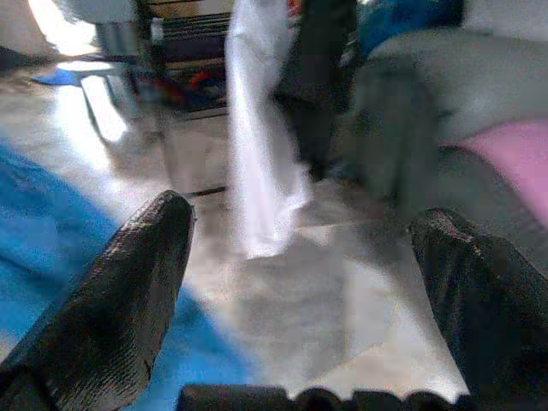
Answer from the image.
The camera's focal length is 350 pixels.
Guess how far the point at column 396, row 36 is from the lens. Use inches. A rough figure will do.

36

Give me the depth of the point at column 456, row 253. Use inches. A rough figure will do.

3

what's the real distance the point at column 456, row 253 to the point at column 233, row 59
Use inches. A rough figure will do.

23

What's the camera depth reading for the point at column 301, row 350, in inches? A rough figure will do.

32

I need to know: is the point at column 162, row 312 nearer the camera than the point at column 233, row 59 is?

Yes

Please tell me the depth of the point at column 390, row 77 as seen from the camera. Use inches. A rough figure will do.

36

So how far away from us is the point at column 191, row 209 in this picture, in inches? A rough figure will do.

4

